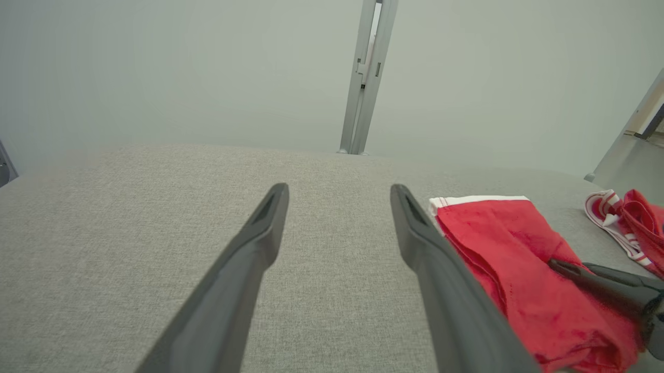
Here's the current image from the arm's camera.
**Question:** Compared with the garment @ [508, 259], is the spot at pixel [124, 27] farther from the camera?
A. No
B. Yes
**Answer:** B

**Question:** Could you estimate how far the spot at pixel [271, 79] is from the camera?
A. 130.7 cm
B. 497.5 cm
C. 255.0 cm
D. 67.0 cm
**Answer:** D

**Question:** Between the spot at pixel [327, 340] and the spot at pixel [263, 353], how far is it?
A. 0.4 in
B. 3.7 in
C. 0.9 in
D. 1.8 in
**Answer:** D

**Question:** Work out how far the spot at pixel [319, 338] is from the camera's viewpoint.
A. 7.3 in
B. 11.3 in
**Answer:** A

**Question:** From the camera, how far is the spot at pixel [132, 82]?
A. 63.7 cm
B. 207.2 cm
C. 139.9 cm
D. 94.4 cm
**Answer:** A

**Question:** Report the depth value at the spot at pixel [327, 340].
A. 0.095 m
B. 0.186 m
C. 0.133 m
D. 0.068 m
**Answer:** B

